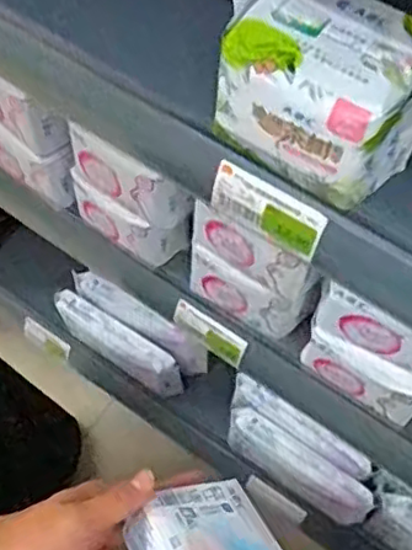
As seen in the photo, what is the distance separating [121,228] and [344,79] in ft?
1.045

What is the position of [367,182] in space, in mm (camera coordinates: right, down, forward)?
(96, -55, 434)

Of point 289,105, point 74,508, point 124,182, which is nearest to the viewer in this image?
point 289,105

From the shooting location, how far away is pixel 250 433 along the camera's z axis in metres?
0.800

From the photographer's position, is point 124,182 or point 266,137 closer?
point 266,137

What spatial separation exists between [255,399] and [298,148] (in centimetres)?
44.3

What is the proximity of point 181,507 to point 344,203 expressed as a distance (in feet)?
0.753

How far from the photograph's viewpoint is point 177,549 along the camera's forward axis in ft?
1.490

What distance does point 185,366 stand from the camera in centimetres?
88.2

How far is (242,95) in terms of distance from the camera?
42.0 cm

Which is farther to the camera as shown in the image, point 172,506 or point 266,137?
point 172,506

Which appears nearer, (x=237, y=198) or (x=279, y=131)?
(x=279, y=131)

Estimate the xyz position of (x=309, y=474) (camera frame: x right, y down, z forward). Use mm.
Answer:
(114, 219, 783)

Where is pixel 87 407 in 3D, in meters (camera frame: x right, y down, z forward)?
(-0.185, 0.208, 1.102)

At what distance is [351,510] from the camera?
789 mm

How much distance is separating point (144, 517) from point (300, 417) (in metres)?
0.354

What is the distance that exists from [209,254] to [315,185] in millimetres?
190

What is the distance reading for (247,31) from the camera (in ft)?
1.282

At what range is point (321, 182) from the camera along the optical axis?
0.433 metres

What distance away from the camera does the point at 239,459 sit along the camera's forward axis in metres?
0.871

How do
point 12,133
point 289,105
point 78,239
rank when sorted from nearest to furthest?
point 289,105 → point 12,133 → point 78,239

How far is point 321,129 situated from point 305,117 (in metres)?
0.011

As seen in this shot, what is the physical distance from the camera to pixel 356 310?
0.531 metres
